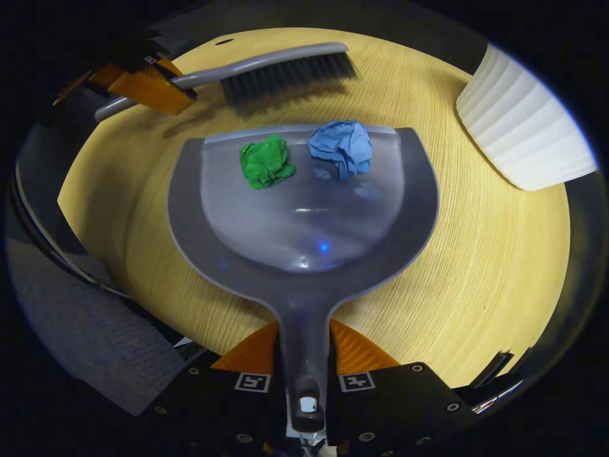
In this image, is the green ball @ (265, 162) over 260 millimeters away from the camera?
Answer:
no
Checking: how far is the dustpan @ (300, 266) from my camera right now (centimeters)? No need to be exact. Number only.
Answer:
14
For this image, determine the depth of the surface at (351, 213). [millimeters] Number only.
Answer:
152
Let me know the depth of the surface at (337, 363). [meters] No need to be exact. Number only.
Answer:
0.08
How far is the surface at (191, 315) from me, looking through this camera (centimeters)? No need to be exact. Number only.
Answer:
15
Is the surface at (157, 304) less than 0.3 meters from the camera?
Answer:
yes
